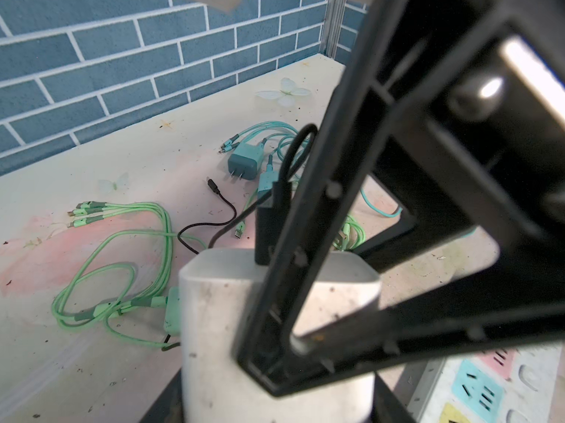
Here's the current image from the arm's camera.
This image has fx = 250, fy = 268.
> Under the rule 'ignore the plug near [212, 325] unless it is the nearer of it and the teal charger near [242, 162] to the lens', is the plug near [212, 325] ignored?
No.
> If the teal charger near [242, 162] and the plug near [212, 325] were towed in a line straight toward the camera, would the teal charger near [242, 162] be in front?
No.
